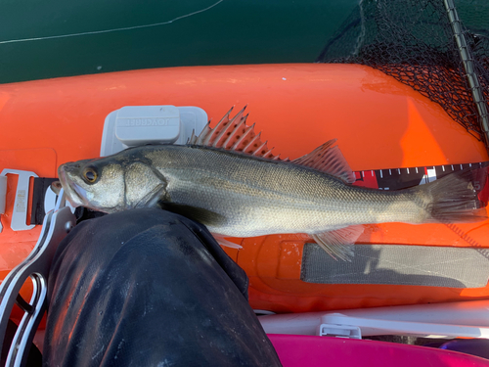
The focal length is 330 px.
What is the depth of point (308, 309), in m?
0.414
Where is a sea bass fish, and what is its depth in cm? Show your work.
Pixel: (258, 187)
Endpoints: (59, 169), (484, 210)
Size in pixels = √((484 - 59)² + (210 - 169)²) = 427 px
Real size ≈ 44.5 cm
Depth = focal length × real size / size in pixels = 330 × 44.5 / 427 = 34.4 cm
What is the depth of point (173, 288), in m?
0.218
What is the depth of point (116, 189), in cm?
33.2
